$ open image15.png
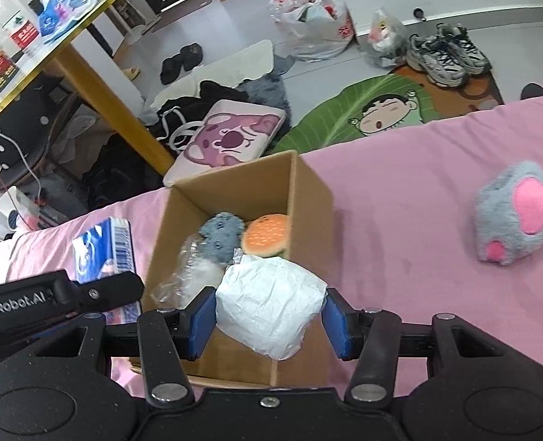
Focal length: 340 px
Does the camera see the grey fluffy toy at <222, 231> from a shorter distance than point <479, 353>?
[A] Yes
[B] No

[B]

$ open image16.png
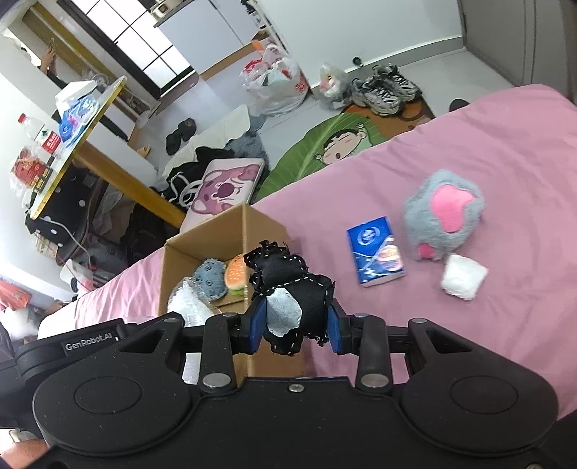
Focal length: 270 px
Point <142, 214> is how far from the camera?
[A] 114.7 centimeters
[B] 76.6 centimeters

[A]

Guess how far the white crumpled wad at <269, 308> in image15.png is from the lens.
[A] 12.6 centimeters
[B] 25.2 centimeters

[A]

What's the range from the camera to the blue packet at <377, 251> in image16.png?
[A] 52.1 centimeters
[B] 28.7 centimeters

[B]

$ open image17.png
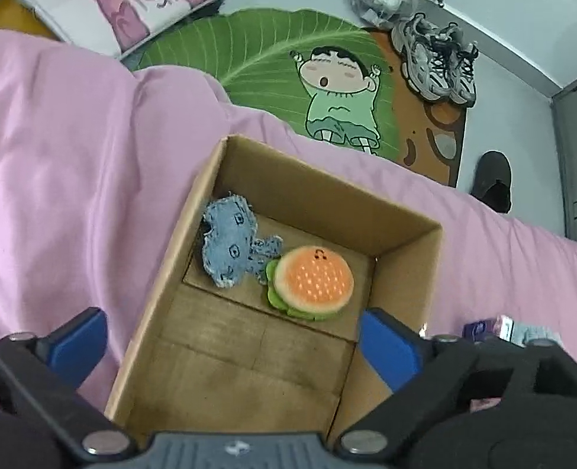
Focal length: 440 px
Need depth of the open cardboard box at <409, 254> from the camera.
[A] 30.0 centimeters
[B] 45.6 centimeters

[A]

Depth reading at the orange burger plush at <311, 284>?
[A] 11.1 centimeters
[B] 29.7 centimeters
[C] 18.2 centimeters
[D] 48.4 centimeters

[B]

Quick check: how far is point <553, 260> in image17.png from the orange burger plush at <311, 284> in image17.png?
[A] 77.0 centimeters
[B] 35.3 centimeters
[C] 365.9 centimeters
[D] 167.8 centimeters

[B]

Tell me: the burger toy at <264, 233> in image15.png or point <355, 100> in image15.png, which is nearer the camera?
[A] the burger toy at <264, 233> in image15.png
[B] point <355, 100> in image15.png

[A]

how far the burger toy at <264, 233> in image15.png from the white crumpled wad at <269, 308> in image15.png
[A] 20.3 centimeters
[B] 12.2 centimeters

[A]

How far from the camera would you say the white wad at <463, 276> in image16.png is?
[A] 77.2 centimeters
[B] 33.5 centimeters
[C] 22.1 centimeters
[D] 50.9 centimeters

[C]

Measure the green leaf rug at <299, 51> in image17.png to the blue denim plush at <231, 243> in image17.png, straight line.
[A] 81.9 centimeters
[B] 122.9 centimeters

[A]

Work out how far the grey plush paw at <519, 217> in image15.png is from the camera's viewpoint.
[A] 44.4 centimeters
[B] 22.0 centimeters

[B]

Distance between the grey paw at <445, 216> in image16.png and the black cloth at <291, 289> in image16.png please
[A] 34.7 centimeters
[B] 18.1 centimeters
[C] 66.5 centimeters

[B]

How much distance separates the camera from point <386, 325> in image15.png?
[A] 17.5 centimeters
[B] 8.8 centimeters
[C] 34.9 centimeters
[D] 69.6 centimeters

[B]

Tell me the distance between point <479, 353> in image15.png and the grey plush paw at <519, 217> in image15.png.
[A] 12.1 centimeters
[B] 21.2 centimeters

[B]

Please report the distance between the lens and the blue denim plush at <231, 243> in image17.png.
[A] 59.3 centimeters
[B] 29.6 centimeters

[B]

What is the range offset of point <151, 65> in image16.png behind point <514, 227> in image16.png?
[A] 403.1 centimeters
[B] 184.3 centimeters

[B]

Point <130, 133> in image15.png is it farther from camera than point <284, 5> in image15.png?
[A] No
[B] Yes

[A]

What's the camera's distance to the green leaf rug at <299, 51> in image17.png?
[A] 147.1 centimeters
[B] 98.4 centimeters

[B]

